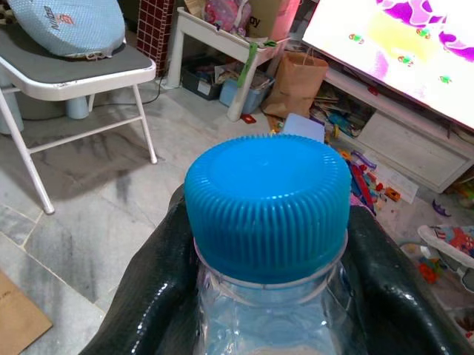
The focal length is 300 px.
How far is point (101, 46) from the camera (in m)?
0.835
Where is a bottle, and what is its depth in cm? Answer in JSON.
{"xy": [272, 280], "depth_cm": 5.9}
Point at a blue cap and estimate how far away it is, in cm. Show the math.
Position in the image: (257, 180)
Edge pixels: (187, 209), (349, 209)
Span in pixels = 349 − 187 = 162 px
Physical span ≈ 3.4 cm
Depth = focal length × physical span / span in pixels = 300 × 3.4 / 162 = 6.3 cm
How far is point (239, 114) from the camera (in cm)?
163.9
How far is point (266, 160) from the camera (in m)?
0.066
